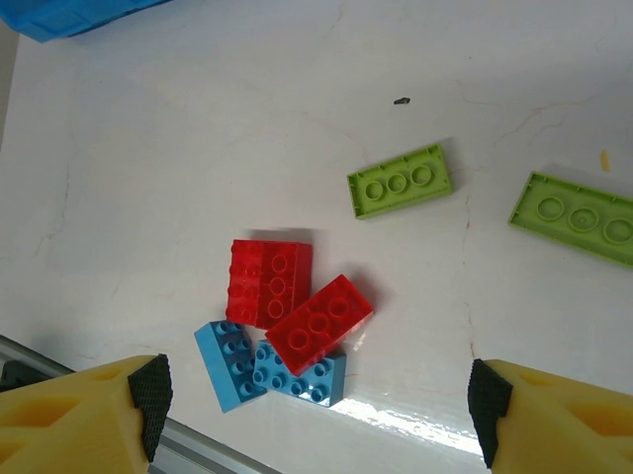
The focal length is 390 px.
The lateral offset of the red lego located at <302, 340> from the gripper fingertips is 1.1 cm left.
Measured along the approach axis, the fingertips are short of the red lego located at <302, 340> by 12.3 cm.
To bring the tool in line with the long lime green brick located at <584, 217>, nudge it right.
